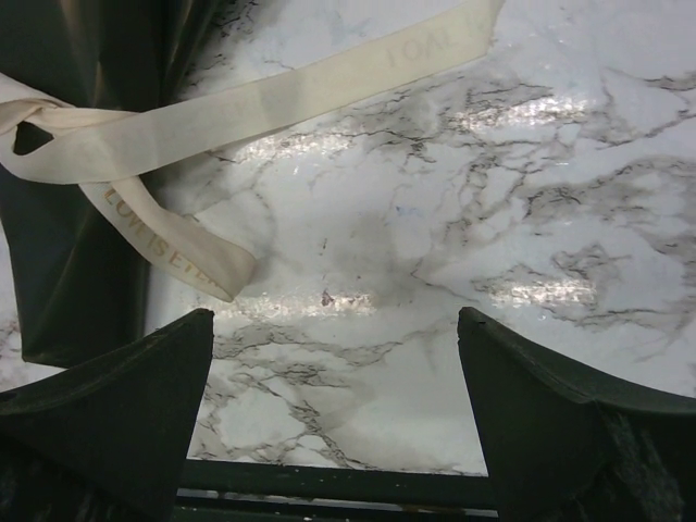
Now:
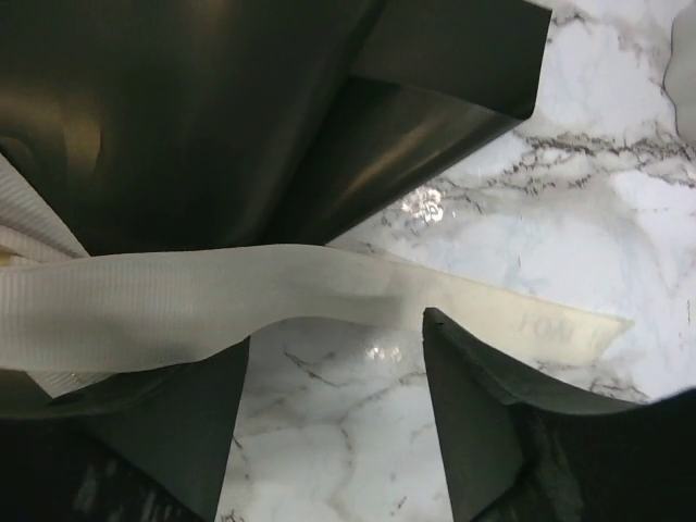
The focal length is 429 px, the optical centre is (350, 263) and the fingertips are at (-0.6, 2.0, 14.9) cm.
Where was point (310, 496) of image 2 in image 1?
[254, 248]
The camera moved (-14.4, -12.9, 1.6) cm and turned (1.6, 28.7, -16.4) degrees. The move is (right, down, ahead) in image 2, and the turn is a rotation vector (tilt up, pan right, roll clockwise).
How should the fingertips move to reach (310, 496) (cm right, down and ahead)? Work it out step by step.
Match in image 1: (254, 248)
Lens distortion: small
Without the rotation = (254, 248) rotated by (-1.6, -28.7, 16.4) degrees = (-13, 186)
Parallax in x = -13 - 310 = -323 px
Pixels from centre = -13 - 350 = -363 px
Depth = (focal length * move right - pixels from centre * move ahead) / parallax = (429 * (-14.4) - (-363) * 1.6) / (-323) = (-6177.6 - (-580.8)) / (-323) = -5596.8 / (-323) = 17.3 cm
Right of the camera = (x - centre x) * depth / focal length = (310 - 350) * 17.3 / 429 = -1.6 cm
Down from the camera = (y - centre y) * depth / focal length = (496 - 263) * 17.3 / 429 = 9.4 cm
From the fingertips = (right, down, depth) - fingertips = (-1.6, 9.4, 17.3) - (-0.6, 2.0, 14.9) = (-1.0, 7.4, 2.4) cm
Would the fingertips close on that exact spot? no
